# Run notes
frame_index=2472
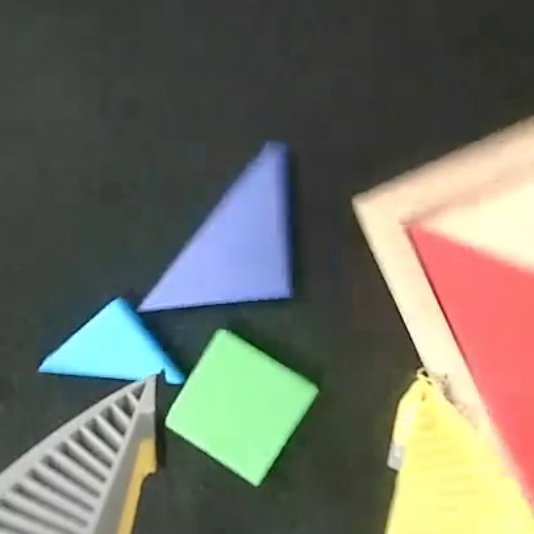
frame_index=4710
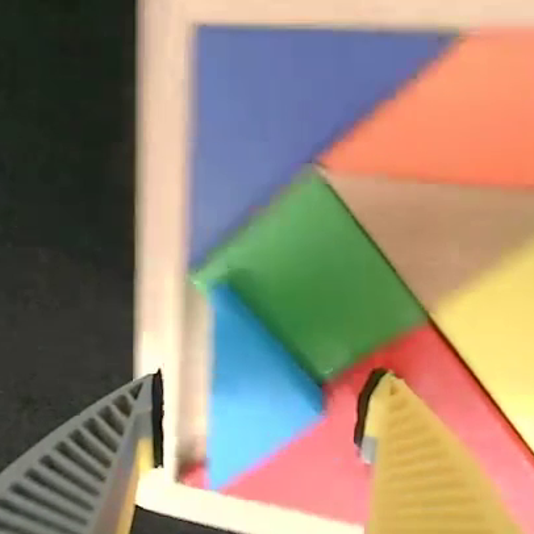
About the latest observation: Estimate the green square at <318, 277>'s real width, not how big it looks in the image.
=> 4.0 cm
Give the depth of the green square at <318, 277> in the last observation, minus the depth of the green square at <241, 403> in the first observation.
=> -4.5 cm
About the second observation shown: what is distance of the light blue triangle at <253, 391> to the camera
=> 14.1 cm
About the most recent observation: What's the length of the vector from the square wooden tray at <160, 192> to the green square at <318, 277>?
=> 4.1 cm
